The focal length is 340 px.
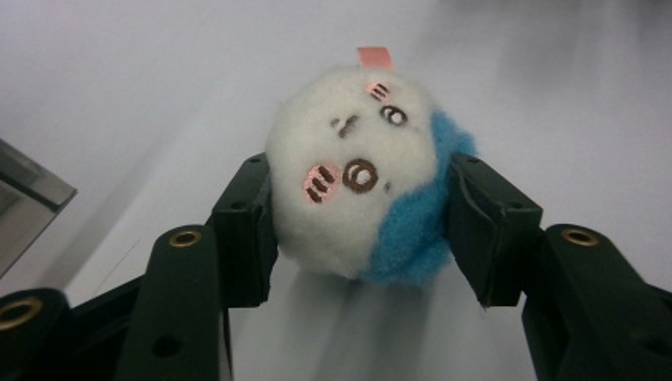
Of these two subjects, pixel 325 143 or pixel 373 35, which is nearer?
pixel 325 143

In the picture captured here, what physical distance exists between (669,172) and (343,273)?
0.414 feet

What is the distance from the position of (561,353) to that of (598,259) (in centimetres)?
1.8

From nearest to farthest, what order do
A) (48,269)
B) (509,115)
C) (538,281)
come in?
(538,281)
(48,269)
(509,115)

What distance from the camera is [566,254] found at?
0.064 metres

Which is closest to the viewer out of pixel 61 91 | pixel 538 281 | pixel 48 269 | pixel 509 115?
pixel 538 281

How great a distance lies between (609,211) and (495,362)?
0.067 metres

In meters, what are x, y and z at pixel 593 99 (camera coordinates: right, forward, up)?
(0.108, 0.142, 0.038)

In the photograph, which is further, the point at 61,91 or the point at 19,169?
the point at 61,91

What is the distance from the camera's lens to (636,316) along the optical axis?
52 millimetres

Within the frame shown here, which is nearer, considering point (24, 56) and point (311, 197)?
point (311, 197)

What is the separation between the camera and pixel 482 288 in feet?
0.252

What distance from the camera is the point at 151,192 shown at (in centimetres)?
13.3

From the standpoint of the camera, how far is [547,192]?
0.122m

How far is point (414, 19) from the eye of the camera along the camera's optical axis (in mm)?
174

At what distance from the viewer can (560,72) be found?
150 millimetres

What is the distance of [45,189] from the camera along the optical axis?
3.53 inches

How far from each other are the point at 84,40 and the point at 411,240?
0.206m

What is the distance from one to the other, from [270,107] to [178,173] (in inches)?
1.88

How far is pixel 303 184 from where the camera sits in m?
0.088

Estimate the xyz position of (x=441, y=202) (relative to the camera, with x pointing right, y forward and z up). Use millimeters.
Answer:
(28, 90, -3)

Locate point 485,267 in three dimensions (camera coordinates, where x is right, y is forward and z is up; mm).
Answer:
(33, 75, -17)
